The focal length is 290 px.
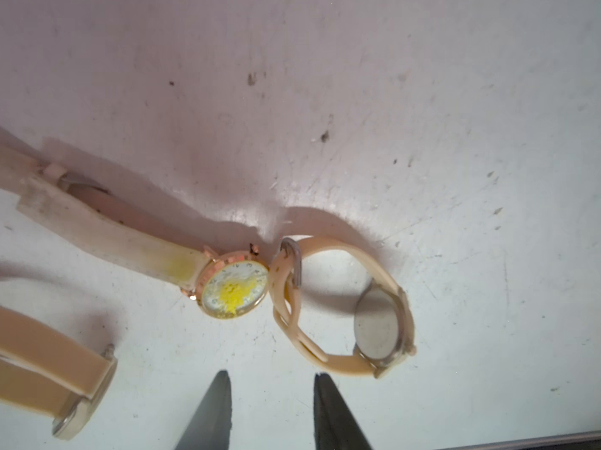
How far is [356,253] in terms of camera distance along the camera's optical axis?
129 mm

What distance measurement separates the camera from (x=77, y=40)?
0.074 m

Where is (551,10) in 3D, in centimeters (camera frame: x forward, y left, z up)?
(10.3, -8.1, 6.5)

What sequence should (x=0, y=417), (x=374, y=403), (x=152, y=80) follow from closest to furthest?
(x=152, y=80)
(x=0, y=417)
(x=374, y=403)

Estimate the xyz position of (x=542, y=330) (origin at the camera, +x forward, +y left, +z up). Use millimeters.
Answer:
(198, -152, -63)

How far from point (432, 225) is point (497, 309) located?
8.1cm

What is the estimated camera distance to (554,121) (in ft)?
0.406

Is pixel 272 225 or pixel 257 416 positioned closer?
pixel 272 225

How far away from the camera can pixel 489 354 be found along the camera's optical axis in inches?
7.89

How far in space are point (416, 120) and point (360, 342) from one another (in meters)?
0.098

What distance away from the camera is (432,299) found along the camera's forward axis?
0.161 m

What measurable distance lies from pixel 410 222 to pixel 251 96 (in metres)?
0.085

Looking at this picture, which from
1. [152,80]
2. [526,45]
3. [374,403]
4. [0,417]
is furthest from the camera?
[374,403]

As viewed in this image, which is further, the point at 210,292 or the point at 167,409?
the point at 167,409

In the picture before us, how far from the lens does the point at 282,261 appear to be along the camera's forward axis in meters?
0.112

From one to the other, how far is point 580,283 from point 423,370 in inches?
3.91

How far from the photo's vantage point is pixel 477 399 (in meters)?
0.228

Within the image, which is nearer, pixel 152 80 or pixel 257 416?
pixel 152 80

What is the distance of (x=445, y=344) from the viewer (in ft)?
0.604

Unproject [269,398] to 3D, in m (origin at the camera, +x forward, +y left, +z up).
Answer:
(0.174, 0.020, -0.101)

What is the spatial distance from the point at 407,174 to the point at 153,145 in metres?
0.096

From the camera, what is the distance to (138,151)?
0.091m

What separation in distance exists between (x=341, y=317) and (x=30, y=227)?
14.1cm
